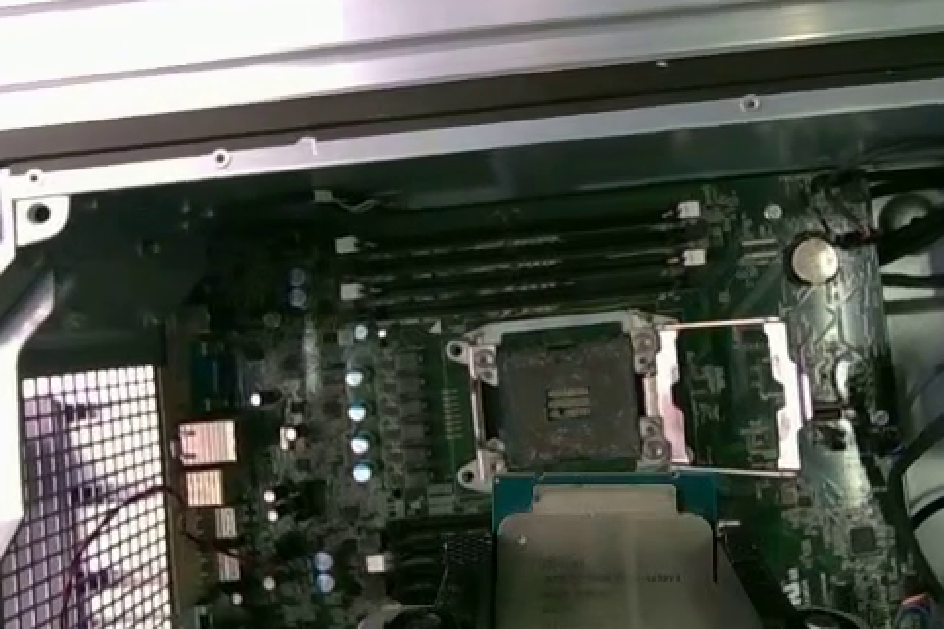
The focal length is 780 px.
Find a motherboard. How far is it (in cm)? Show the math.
Location: (390, 355)
Edges: (180, 431), (894, 409)
Size in the image = √((894 − 180)² + (431 − 409)²) = 714 px
Actual size ≈ 30.2 cm
Depth = focal length × actual size / size in the image = 780 × 30.2 / 714 = 33.0 cm
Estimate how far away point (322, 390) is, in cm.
34.5
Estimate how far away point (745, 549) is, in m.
0.143
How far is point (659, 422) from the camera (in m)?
0.335
